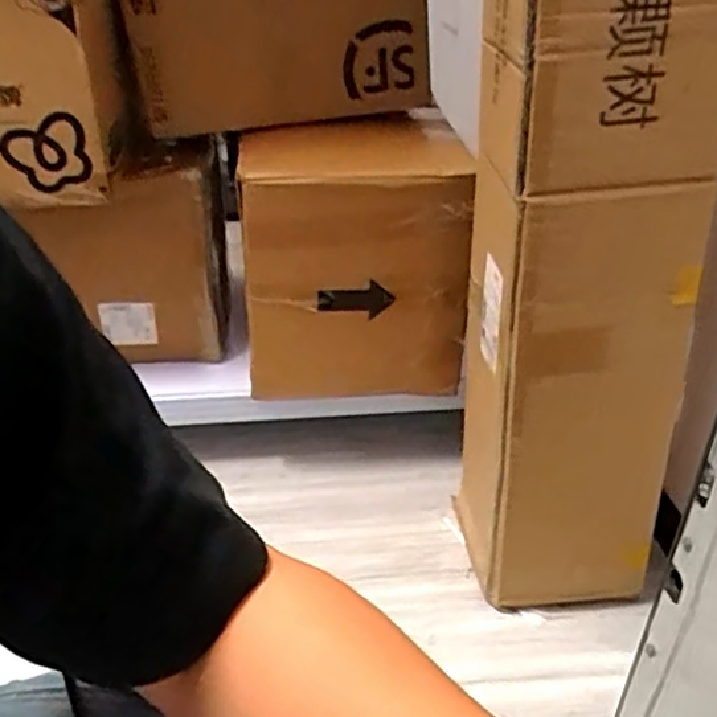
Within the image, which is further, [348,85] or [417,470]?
[417,470]

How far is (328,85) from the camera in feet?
3.529

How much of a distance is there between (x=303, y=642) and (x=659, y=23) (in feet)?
1.996

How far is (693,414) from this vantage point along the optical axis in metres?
1.023

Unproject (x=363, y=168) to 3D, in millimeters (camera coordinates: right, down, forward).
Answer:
(6, -242, 974)

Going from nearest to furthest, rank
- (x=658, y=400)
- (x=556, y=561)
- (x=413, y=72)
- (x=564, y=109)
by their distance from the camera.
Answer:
(x=564, y=109) → (x=658, y=400) → (x=556, y=561) → (x=413, y=72)

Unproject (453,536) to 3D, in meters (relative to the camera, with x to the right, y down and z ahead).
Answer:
(0.135, 0.255, 1.096)

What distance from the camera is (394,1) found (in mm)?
1007

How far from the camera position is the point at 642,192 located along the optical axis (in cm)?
72.4

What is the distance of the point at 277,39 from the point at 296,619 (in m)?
0.947

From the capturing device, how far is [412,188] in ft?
3.232

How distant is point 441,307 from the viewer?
107.6 cm

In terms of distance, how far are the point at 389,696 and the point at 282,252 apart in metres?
0.772

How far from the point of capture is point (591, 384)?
822 millimetres

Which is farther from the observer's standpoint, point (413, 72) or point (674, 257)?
point (413, 72)

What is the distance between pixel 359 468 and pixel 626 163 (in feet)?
2.187

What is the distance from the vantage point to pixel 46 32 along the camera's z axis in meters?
0.849

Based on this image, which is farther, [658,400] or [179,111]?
[179,111]

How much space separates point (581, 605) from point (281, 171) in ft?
2.210

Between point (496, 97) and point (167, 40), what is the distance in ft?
1.902

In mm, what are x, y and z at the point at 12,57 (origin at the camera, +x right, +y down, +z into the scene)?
(-389, -338, 860)

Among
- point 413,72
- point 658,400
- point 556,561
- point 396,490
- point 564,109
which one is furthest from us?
point 396,490

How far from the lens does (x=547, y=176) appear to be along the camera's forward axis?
2.437ft
